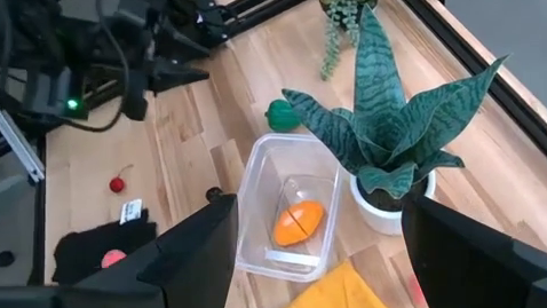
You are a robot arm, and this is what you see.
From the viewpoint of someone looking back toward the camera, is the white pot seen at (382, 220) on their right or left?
left

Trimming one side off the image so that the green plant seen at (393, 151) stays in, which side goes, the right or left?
left

